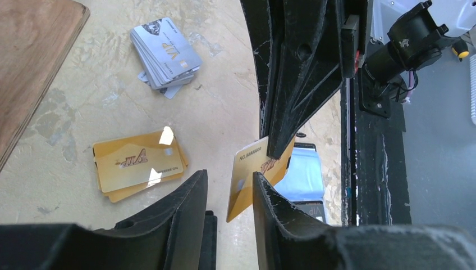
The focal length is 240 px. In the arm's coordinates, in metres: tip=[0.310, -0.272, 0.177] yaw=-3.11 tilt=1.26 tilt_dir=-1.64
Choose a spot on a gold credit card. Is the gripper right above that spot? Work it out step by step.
Gold credit card: at (136, 160)
Going straight down, the gripper lands at: (228, 176)
Offset right in the image ≈ -0.069 m
Offset up in the image ≈ 0.045 m
Image right, in the arm's axes = (cos(yaw), sin(yaw)) = (cos(-3.11), sin(-3.11)) = (-1.000, -0.032)
Image up, in the arm's axes = (-sin(yaw), cos(yaw)) = (0.032, -1.000)
Move = offset right * image right + offset up * image up = -0.069 * (-1.000, -0.032) + 0.045 * (0.032, -1.000) = (0.070, -0.043) m
Goal = tip + move = (0.310, -0.272) + (0.070, -0.043) = (0.380, -0.315) m
Length of the move = sqrt(0.070^2 + (-0.043)^2) = 0.082 m
Lined up (within 0.02 m)? 0.082 >= 0.02, so no
